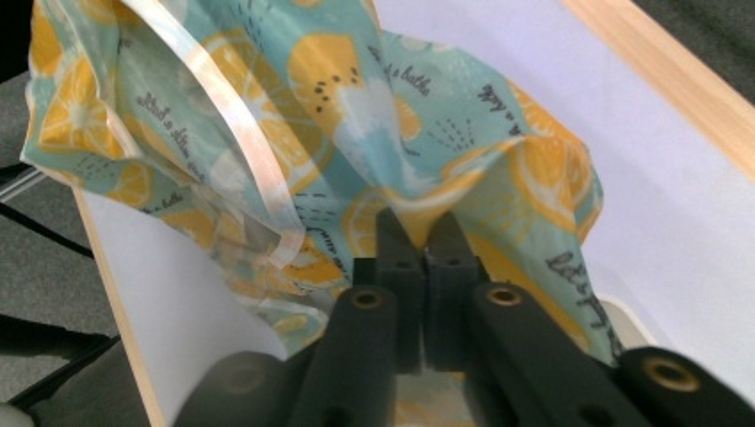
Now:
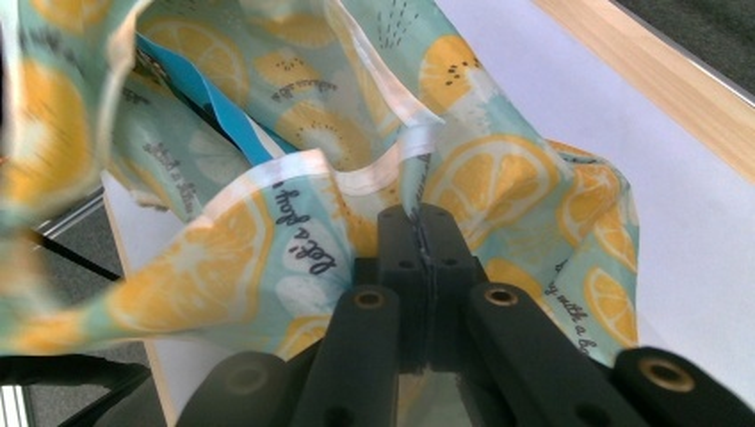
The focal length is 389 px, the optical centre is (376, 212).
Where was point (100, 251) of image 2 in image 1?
[53, 221]
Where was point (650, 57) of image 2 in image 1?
[634, 27]
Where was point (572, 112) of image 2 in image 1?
[557, 78]
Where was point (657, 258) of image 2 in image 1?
[634, 222]
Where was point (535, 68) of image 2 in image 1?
[522, 32]
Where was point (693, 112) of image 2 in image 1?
[672, 83]
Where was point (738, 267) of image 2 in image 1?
[705, 231]
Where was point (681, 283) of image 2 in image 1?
[654, 246]
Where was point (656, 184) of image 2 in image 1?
[635, 151]
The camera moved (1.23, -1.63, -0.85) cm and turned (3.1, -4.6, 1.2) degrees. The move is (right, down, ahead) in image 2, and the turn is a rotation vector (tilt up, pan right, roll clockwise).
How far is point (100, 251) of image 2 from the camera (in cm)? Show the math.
Same point in image 1: (53, 221)
Lens distortion: small
Corrected for the turn = (53, 221) rotated by (-3.1, 4.6, -1.2) degrees = (102, 247)
Parallax in y = 247 - 251 = -4 px, too small to triangulate
Depth ≈ 121.7 cm
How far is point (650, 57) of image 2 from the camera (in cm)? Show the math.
Same point in image 1: (634, 27)
Lens distortion: small
Corrected for the turn = (634, 27) rotated by (-3.1, 4.6, -1.2) degrees = (670, 37)
Parallax in x = 670 - 650 = 20 px
Pixels from centre = 670 - 376 = 294 px
Depth = (focal length * move right - pixels from centre * move ahead) / parallax = (389 * 1.23 - 294 * (-0.85)) / 20 = (478.47 - (-249.9)) / 20 = 728.37 / 20 = 36.4 cm
